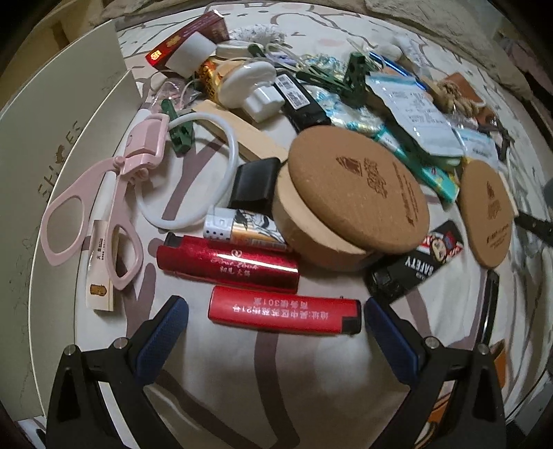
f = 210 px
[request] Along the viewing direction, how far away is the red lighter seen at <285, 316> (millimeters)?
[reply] 105 mm
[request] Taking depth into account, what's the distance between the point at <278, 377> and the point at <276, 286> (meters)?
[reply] 0.06 m
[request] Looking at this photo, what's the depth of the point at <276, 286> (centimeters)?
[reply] 11 cm
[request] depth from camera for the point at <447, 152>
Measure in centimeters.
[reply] 13 cm
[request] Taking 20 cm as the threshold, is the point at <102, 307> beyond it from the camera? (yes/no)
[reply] no
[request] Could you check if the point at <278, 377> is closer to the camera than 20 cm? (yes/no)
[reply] yes
